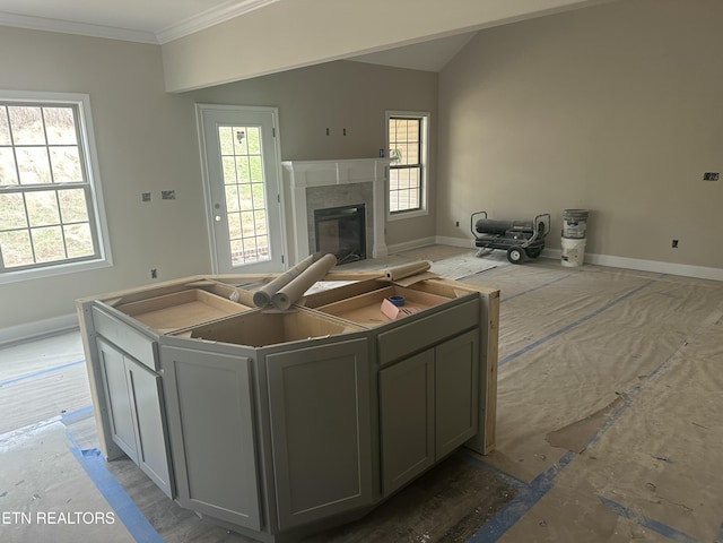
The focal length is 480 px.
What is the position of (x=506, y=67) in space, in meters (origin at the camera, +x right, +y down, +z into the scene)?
(2.26, -3.17, 7.49)

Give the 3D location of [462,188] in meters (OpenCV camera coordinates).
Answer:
(1.77, -1.46, 8.44)

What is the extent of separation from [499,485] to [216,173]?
184 inches

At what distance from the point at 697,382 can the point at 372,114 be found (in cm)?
562

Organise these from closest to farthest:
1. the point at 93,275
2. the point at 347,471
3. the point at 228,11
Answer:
the point at 347,471
the point at 228,11
the point at 93,275

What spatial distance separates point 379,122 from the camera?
7.62 meters

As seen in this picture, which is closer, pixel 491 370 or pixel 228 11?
pixel 491 370

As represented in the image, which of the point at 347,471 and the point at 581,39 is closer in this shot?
the point at 347,471

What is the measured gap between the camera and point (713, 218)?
6.06 metres

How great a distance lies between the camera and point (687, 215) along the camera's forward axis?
6.25 m

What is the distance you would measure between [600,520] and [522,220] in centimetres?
608

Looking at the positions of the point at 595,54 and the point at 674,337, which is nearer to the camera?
the point at 674,337

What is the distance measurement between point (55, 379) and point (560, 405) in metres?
3.79

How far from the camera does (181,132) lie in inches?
212

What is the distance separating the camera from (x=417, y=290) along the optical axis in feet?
9.25

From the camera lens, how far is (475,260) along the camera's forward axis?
7.50 metres

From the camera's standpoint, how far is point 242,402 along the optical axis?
1.86 meters

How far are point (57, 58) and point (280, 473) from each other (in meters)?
4.56

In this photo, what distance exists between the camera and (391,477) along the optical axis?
2.19 metres

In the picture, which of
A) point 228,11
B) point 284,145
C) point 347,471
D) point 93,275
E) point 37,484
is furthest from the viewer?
point 284,145

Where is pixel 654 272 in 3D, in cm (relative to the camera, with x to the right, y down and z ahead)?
(402, 1, 660)

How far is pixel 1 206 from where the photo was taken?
441cm

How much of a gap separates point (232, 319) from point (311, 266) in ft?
1.93
